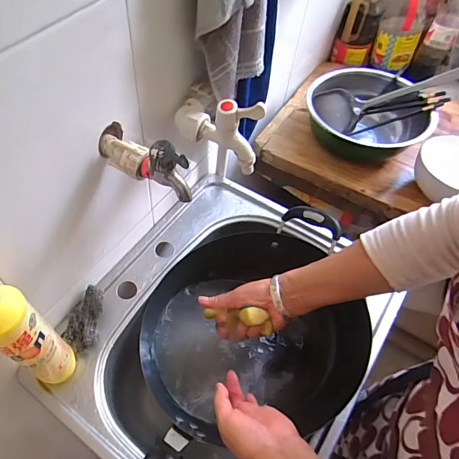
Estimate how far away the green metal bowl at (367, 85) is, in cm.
81.2
